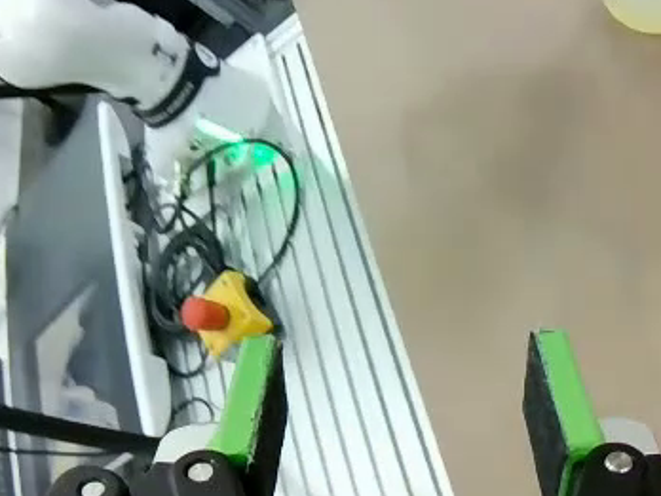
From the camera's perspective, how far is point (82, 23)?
70.1 centimetres

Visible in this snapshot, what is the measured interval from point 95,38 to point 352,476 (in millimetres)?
543

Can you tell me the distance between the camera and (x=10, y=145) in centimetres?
271.2

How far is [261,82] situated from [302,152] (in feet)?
0.466

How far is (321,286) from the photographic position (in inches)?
30.03

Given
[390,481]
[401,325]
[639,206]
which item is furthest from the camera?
[390,481]

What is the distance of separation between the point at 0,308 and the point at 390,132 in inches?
33.72

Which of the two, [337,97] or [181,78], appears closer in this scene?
[337,97]

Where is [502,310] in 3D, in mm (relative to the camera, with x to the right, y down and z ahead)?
(119, 45, 469)

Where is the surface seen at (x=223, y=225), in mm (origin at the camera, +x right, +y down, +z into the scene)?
(-142, -29, 900)

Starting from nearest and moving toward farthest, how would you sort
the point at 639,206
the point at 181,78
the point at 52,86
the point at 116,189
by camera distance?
the point at 639,206 < the point at 52,86 < the point at 181,78 < the point at 116,189

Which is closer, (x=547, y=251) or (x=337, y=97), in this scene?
(x=547, y=251)

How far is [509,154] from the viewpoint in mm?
504

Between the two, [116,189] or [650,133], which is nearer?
[650,133]

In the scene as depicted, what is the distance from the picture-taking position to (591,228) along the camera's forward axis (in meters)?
0.444

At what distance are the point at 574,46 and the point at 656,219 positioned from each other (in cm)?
16.1

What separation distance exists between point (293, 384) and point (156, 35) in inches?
17.44

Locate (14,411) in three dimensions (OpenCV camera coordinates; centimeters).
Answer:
(-28.9, 15.1, 57.2)

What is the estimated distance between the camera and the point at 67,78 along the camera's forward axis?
72.8 centimetres

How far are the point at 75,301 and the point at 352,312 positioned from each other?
1.510 feet

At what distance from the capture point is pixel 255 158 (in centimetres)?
88.7

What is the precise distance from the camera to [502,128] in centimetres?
51.5

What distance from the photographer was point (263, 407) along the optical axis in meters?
0.124
